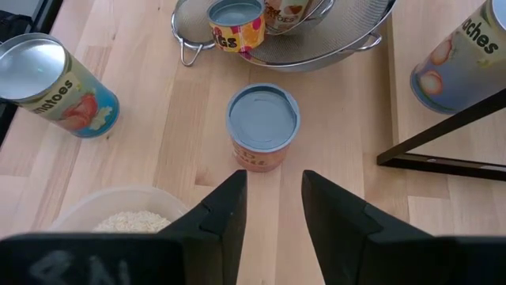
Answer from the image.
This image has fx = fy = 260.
(1) If a grasp were aimed at the exact centre of this view, on which side of the tomato-labelled can @ 54,85 would the gripper close, left or right?
Solution: right
(2) One person says the tomato-labelled can @ 54,85 is left of the short blue-topped can @ 262,127 in the camera view; another says right. Which word did the correct person use: left or right?
Solution: left
